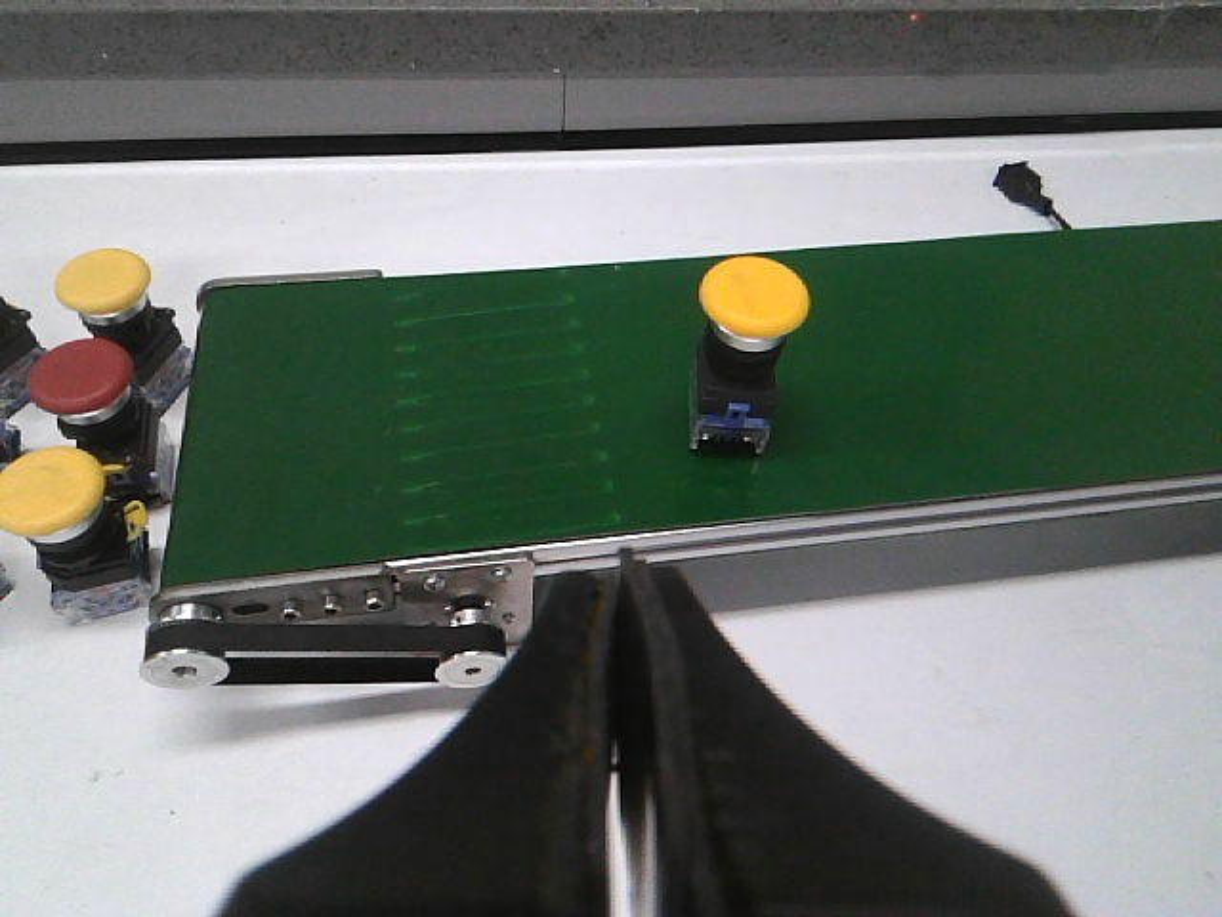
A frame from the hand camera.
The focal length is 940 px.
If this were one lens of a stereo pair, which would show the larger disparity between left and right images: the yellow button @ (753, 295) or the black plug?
the yellow button
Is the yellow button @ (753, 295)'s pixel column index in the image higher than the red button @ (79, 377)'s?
yes
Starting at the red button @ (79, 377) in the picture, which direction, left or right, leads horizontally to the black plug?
right
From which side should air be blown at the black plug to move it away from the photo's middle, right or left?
left
